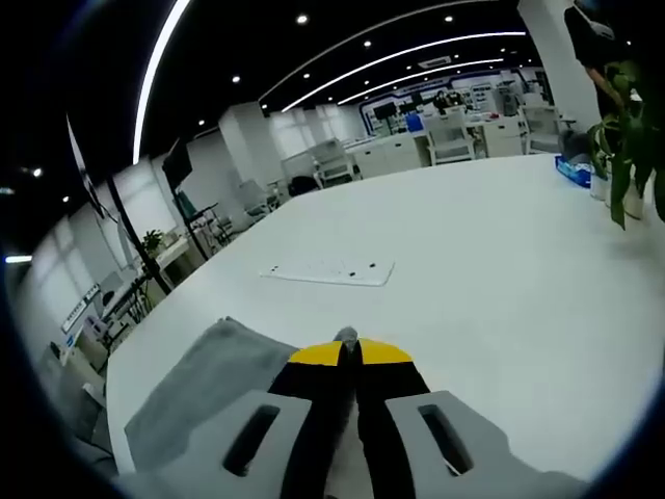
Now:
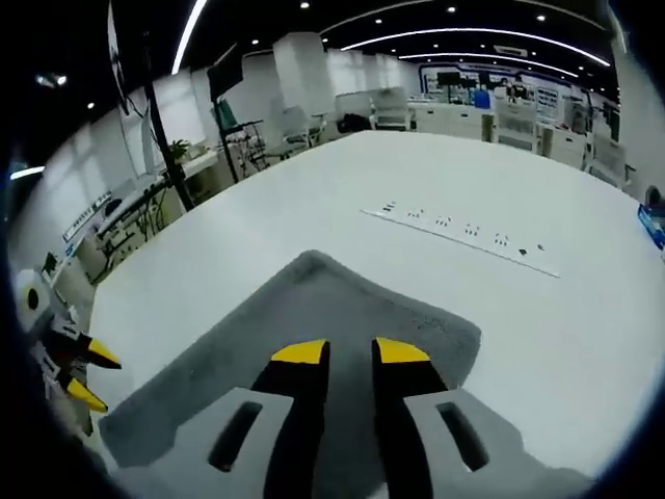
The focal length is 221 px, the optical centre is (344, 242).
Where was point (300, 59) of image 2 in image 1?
[244, 132]
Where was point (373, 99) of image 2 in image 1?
[316, 155]
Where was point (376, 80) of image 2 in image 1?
[322, 133]
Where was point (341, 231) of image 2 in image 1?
[245, 292]
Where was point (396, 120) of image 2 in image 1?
[339, 169]
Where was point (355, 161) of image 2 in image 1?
[273, 234]
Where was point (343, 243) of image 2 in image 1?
[243, 299]
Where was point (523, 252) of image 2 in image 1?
[355, 274]
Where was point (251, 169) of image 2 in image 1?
[222, 249]
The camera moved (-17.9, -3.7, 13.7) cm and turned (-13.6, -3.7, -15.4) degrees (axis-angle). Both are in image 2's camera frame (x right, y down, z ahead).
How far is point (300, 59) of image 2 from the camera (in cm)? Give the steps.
In image 1: (244, 132)
Lens distortion: too large to triangulate
Depth ~ 297.3 cm
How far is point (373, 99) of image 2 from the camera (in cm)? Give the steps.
In image 1: (316, 155)
Lens distortion: too large to triangulate
Depth ~ 231.6 cm
